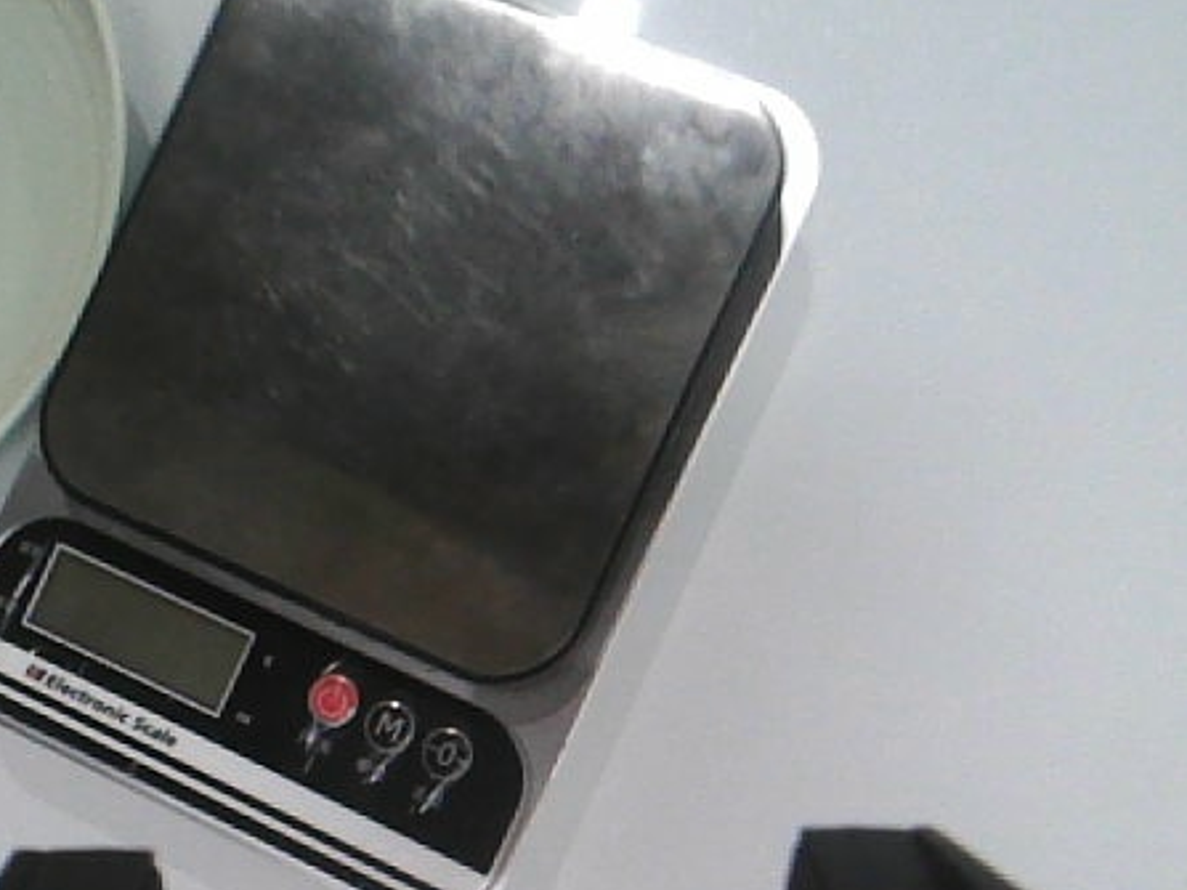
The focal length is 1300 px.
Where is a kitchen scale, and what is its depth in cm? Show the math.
Location: (383, 391)
Endpoints: (97, 284), (651, 534)
Size in the image = √((651 − 97)² + (534 − 284)²) = 608 px
Physical size ≈ 13.9 cm
Distance = focal length × physical size ÷ size in the image = 1300 × 13.9 ÷ 608 = 29.7 cm
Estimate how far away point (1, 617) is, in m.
0.312
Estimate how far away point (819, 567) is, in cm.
30.8
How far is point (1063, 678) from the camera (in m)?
0.298
